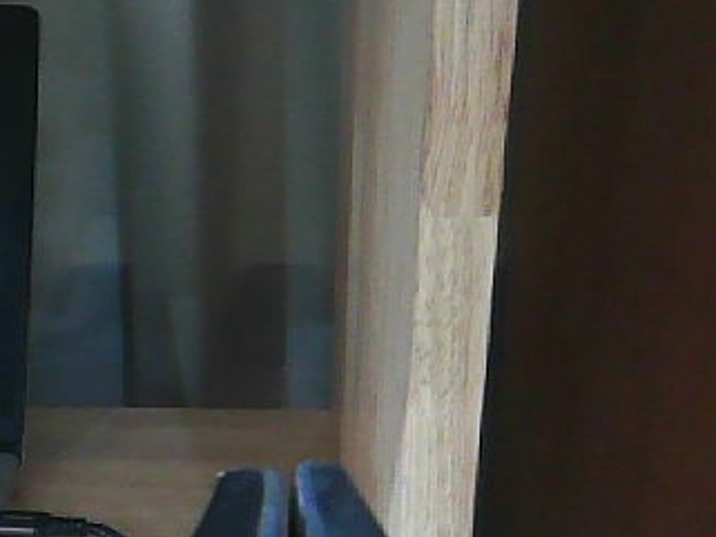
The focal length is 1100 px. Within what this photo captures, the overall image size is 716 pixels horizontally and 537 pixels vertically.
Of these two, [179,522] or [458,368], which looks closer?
[458,368]

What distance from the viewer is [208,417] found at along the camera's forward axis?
609mm

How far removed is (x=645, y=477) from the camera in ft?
1.66

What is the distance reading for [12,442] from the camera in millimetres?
500

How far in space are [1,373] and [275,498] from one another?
42.3 centimetres

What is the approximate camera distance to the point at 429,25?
0.854 feet

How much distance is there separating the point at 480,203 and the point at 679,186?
0.814 ft

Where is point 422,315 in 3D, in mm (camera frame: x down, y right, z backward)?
(11, 15, -260)

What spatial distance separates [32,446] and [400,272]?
314mm

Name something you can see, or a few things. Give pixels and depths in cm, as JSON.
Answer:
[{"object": "wooden side panel", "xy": [438, 110], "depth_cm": 24.6}]

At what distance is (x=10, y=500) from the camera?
1.585 ft

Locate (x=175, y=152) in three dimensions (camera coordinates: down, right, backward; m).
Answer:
(-0.066, -0.104, -0.623)

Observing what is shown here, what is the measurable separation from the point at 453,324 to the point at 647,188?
0.27 m

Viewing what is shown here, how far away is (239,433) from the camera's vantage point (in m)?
0.59

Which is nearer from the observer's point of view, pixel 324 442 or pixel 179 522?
pixel 179 522

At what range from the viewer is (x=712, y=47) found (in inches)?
17.48

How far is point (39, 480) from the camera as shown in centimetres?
51.2
